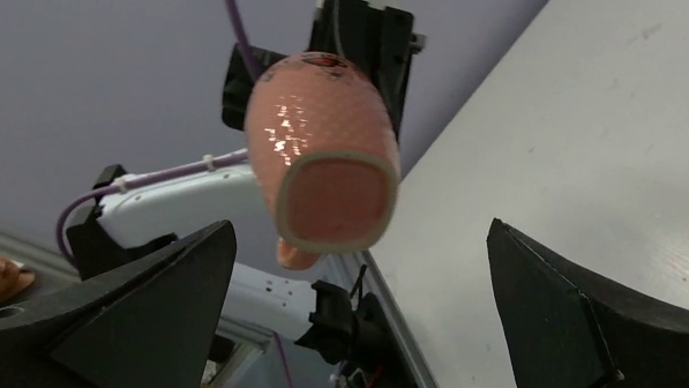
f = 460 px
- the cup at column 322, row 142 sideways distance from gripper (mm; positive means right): -13
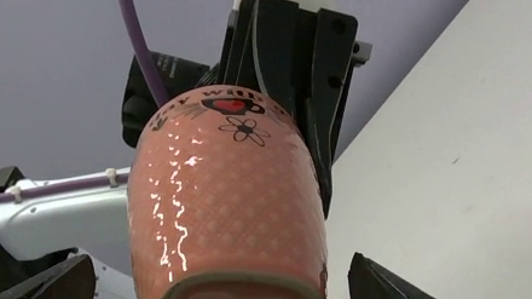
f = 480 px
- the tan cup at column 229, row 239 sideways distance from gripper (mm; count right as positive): +4
